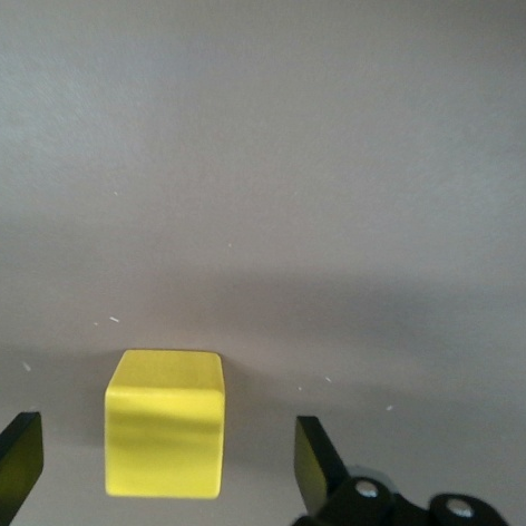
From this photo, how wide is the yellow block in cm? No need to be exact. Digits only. 5
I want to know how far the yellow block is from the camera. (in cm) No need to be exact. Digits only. 18
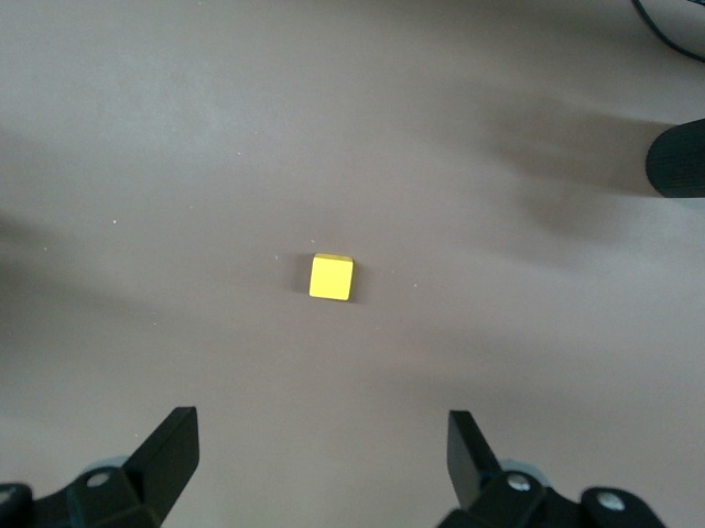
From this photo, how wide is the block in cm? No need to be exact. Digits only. 5
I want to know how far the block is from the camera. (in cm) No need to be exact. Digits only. 53
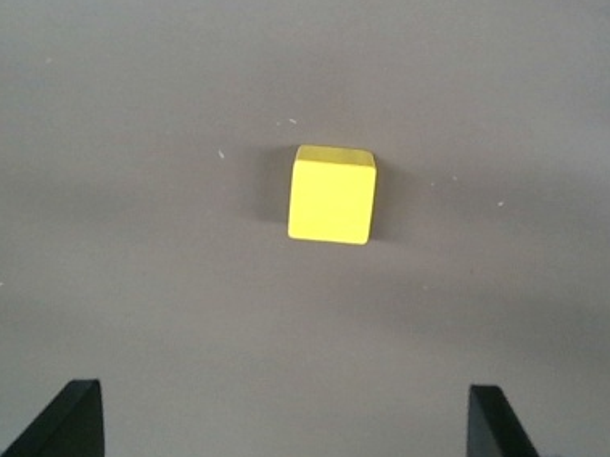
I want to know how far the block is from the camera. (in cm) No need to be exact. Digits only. 37
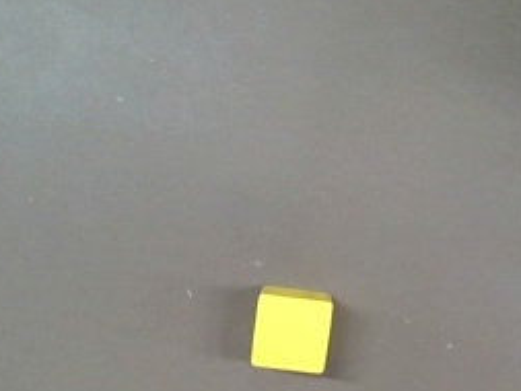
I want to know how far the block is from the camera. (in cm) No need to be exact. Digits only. 53
